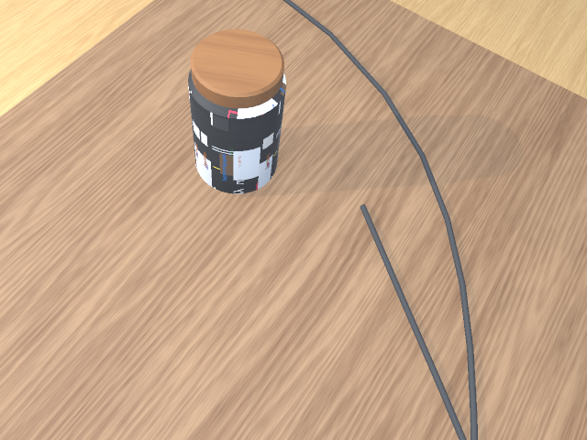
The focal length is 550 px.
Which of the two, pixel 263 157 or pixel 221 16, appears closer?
pixel 263 157

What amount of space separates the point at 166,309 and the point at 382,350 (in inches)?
6.37

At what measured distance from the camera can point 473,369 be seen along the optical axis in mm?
401

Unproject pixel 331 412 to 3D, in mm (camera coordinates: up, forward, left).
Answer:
(-133, 381, -26)

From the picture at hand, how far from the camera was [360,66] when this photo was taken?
0.546 meters

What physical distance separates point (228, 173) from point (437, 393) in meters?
0.225

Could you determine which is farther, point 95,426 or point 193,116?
point 193,116

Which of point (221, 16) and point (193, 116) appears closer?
point (193, 116)

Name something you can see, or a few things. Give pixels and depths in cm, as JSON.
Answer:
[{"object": "jar", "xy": [237, 109], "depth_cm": 37.3}]

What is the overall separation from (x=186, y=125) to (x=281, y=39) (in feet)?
0.475

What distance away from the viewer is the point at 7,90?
4.579ft

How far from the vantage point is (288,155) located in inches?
19.24

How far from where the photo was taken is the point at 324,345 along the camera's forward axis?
405mm

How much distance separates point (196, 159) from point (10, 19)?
54.12 inches

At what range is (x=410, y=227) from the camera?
0.463m

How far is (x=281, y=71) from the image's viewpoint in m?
0.374

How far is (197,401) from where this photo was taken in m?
0.376

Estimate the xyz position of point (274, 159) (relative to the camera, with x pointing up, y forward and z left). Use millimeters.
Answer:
(49, 447, 15)
